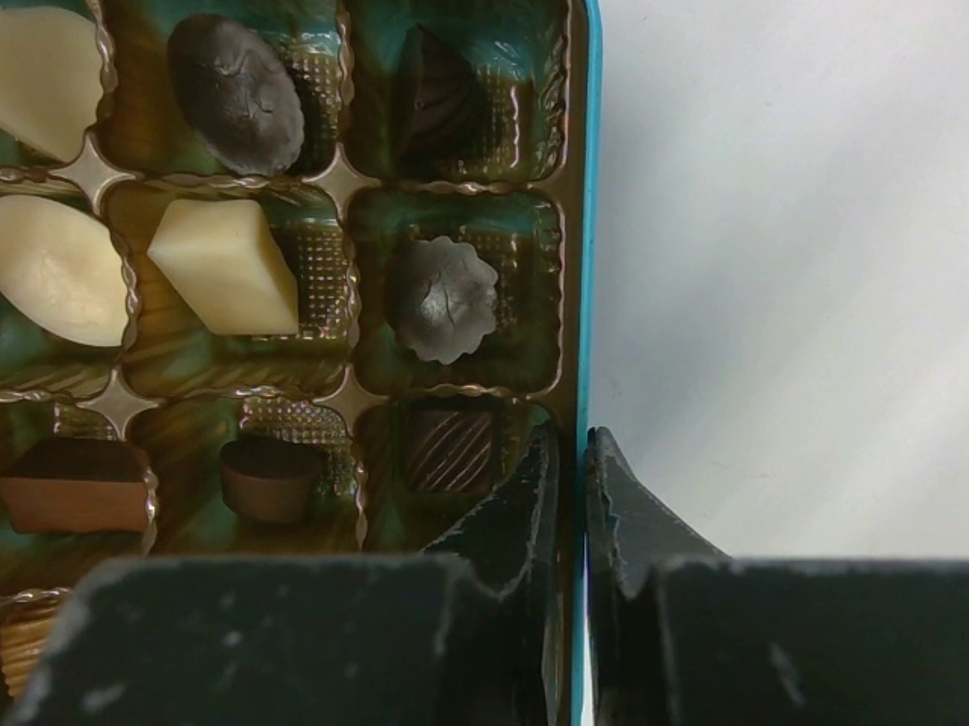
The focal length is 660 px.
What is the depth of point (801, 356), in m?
0.220
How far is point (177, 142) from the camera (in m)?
0.137
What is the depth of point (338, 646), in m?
0.032
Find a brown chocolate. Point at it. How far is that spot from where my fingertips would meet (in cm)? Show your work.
Where the fingertips would meet: at (573, 439), depth ≈ 15.0 cm
Brown chocolate: at (73, 487), depth ≈ 13.4 cm
Ahead = object depth - fingertip depth = 13.4 - 15.0 = -1.6 cm
Right of the fingertips ≈ -10.4 cm
Down from the fingertips ≈ 0.9 cm
Total distance = √(ahead² + right² + down²) = √((-1.6)² + (-10.4)² + 0.9²) = 10.6 cm
